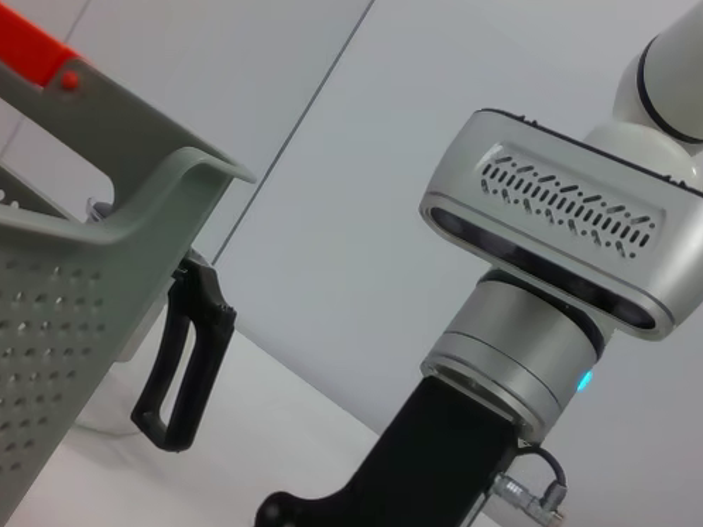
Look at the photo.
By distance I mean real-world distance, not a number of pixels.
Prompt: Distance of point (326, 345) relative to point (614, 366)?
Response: About 0.293 meters

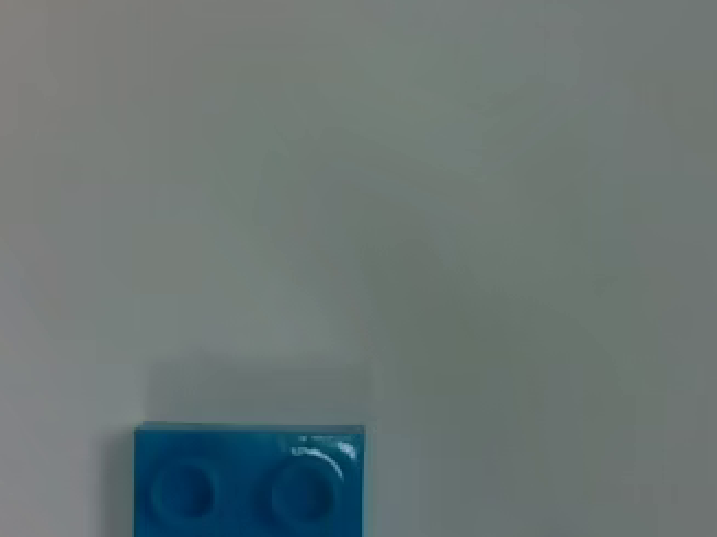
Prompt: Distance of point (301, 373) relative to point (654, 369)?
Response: About 0.049 meters

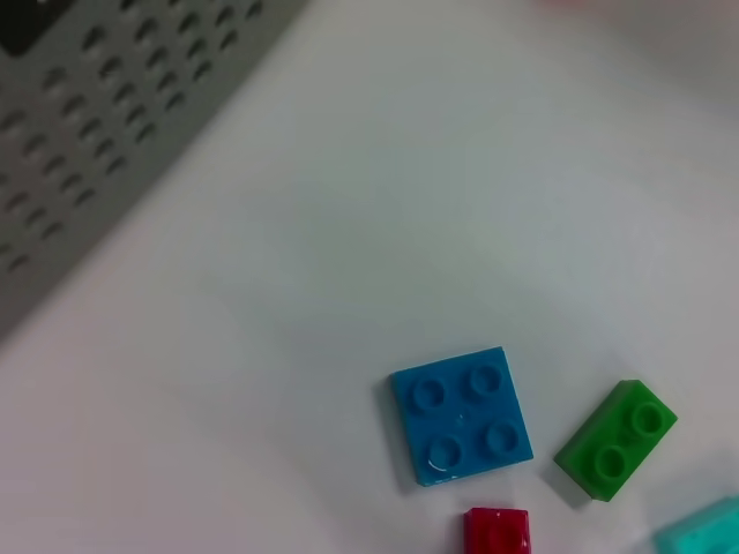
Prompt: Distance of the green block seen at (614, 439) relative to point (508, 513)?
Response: About 0.035 meters

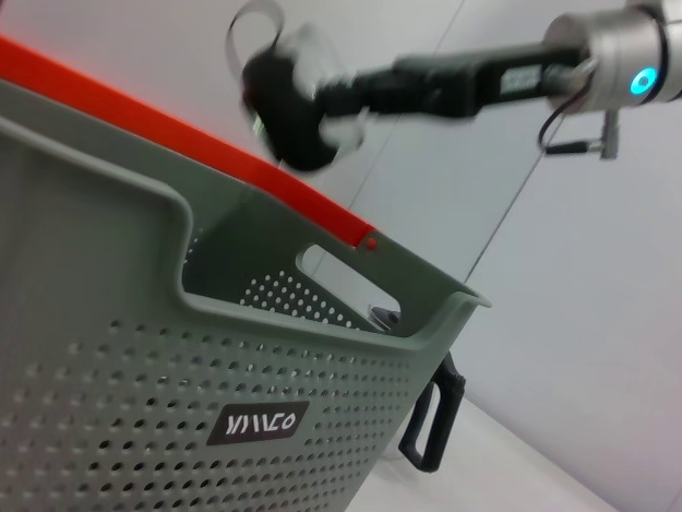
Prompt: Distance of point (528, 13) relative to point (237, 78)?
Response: About 0.413 meters

